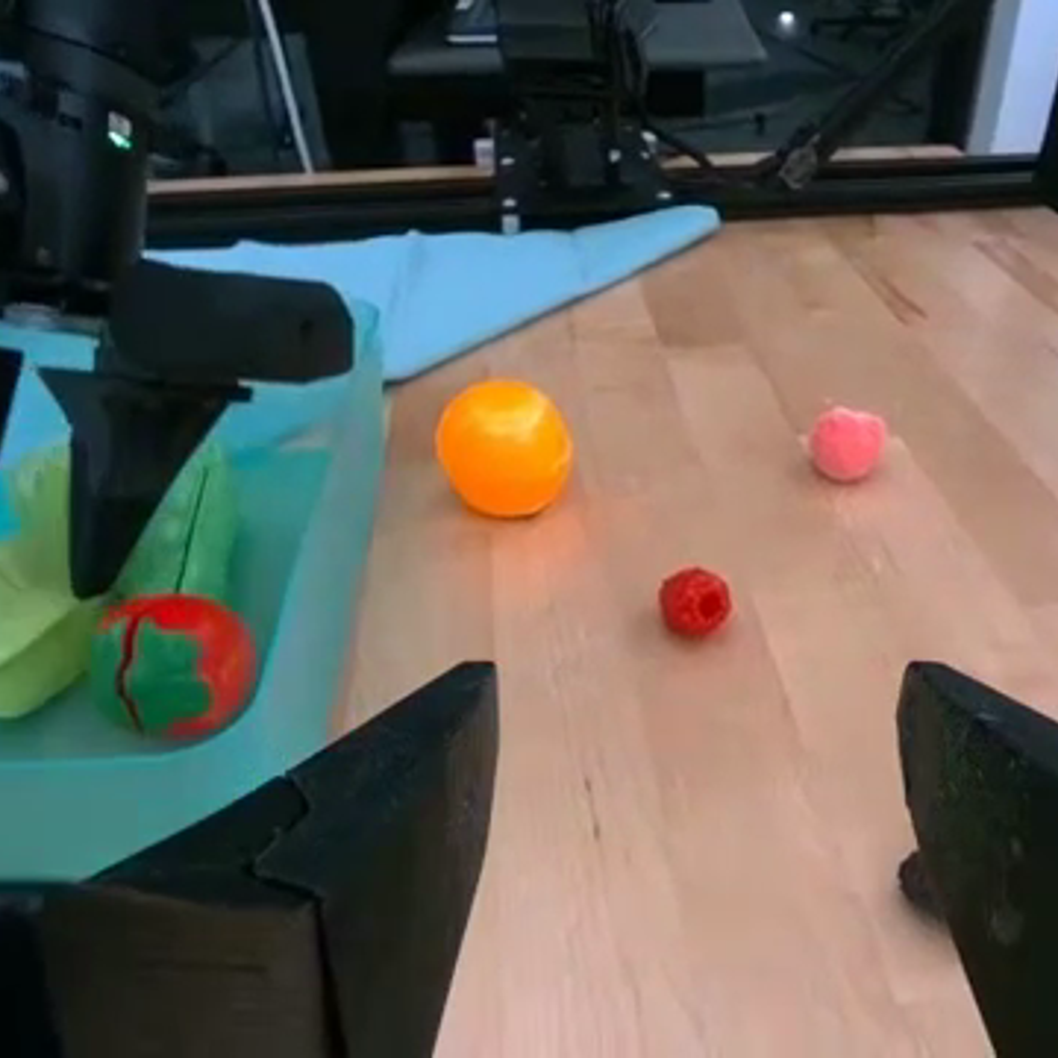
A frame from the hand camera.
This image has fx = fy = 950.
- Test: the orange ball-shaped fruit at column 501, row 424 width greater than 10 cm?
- No.
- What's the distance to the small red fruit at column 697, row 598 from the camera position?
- 32.4 cm or so.
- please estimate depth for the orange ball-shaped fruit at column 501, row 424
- Its depth is about 37.1 cm.
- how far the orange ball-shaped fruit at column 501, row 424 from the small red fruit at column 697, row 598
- About 10.8 cm.
